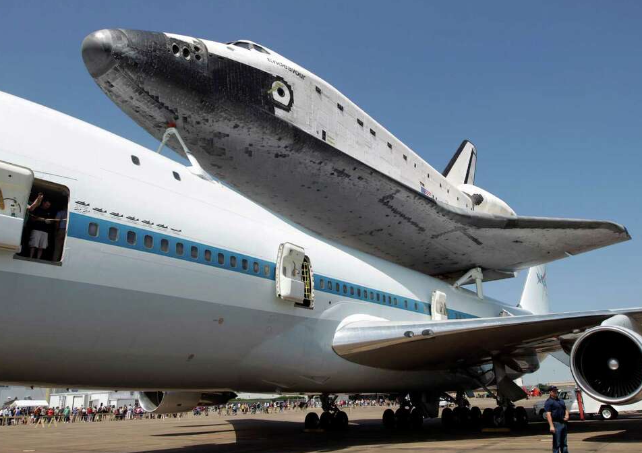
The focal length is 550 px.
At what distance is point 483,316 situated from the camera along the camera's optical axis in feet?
69.4

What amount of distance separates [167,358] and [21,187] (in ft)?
10.8

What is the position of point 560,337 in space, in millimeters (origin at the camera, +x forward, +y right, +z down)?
(12713, 5466, 2521)

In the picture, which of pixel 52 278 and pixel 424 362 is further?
pixel 424 362

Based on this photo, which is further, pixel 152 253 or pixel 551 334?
pixel 551 334

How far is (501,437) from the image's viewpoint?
13008 mm

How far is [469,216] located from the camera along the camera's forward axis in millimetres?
22234

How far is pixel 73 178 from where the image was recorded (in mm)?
7104

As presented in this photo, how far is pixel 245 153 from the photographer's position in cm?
1642

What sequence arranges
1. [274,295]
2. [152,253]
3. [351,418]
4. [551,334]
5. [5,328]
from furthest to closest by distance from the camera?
[351,418] → [551,334] → [274,295] → [152,253] → [5,328]

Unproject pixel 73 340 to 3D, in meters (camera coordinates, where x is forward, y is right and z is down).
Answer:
(7.05, -3.12, 1.44)

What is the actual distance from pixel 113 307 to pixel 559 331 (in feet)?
30.1

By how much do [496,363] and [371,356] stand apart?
15.4ft

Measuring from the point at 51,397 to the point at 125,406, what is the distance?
895 cm

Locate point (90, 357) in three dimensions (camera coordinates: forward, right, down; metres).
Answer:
(7.37, -3.05, 1.73)

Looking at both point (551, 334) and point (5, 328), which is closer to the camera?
point (5, 328)

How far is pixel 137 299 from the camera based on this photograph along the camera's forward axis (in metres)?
7.57

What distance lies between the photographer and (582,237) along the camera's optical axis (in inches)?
914

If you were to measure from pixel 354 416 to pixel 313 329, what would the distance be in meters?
24.2

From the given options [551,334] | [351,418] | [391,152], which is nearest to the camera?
[551,334]

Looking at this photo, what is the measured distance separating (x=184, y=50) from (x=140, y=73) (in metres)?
1.42

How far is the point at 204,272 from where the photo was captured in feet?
28.2

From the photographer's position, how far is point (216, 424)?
26105mm
